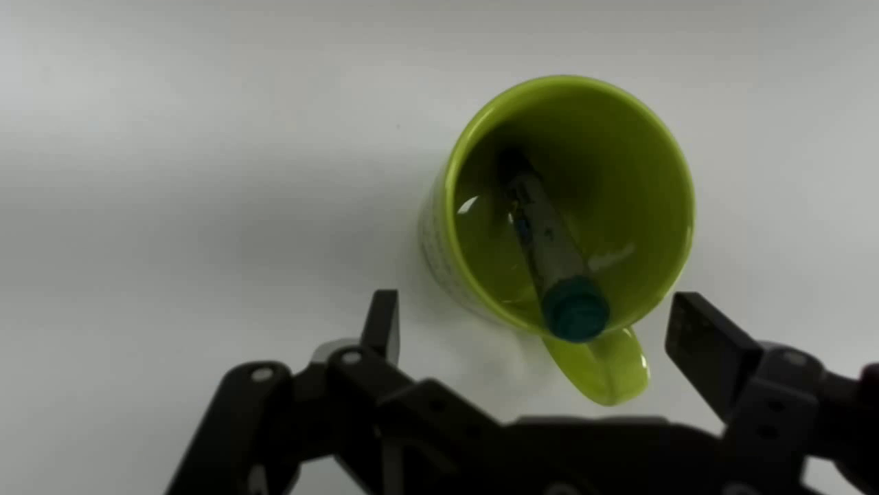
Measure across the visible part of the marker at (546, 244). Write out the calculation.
True span ~ 1.7 cm
Edge pixels: (524, 257), (569, 233)
Span in pixels = sqrt((569 - 524)**2 + (257 - 233)**2) = 51 px
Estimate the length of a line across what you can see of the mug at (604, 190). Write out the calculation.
True span ~ 8.5 cm
Edge pixels: (506, 324), (657, 118)
Span in pixels = sqrt((657 - 506)**2 + (324 - 118)**2) = 255 px
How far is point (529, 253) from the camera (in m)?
0.17
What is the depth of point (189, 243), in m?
0.24
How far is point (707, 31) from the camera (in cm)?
27.5
